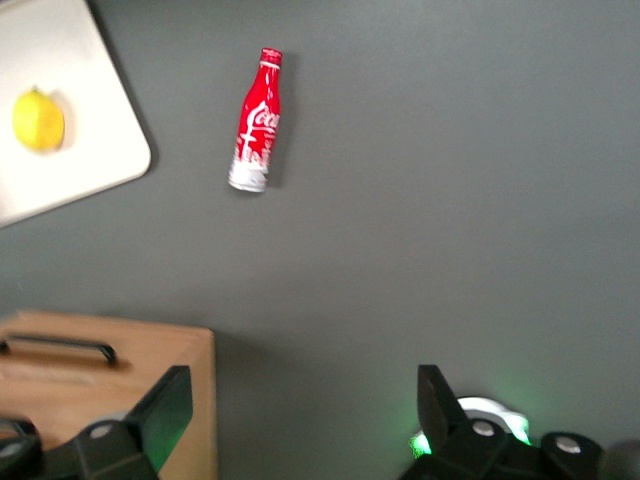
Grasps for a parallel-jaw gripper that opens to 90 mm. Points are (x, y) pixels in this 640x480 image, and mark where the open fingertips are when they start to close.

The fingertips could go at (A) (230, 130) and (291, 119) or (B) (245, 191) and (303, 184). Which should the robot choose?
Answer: A

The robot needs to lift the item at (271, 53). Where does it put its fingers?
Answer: [[236, 116], [284, 131]]

